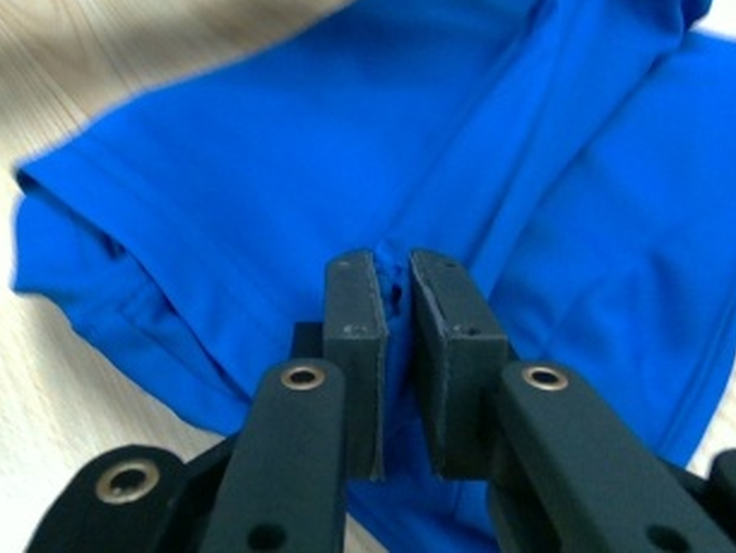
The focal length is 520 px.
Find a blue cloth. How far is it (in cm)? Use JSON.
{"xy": [501, 121], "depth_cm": 14.4}
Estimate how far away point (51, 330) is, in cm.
14.1
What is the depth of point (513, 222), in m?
0.125
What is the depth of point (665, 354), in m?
0.106
